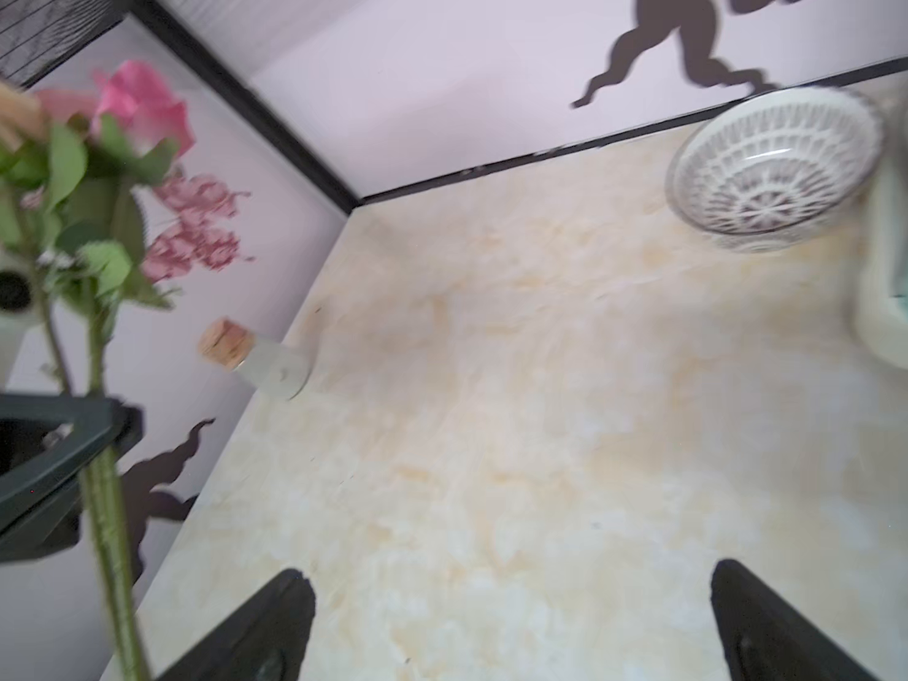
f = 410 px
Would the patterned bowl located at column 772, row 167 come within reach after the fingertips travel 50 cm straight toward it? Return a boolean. true
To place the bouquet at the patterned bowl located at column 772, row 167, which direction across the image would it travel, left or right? right
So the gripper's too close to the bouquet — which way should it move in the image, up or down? down
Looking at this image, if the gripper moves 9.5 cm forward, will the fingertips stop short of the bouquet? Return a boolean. true
